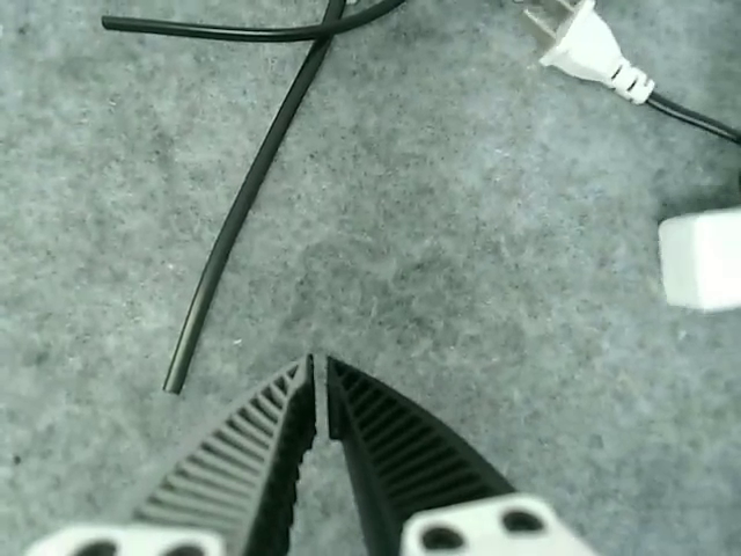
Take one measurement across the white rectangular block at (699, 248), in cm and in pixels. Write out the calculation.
Physical size: about 3.2 cm
Opposite edges: (699, 213), (699, 309)
Apparent size = 309 - 213 = 96 px
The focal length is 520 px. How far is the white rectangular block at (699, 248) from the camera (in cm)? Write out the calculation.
Depth = focal length * physical size / apparent size = 520 * 3.2 / 96 = 17.3 cm
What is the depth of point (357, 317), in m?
0.17
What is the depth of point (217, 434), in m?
0.10
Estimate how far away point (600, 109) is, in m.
0.18
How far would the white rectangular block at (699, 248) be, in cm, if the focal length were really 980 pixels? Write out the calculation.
Depth = focal length * physical size / apparent size = 980 * 3.2 / 96 = 32.7 cm
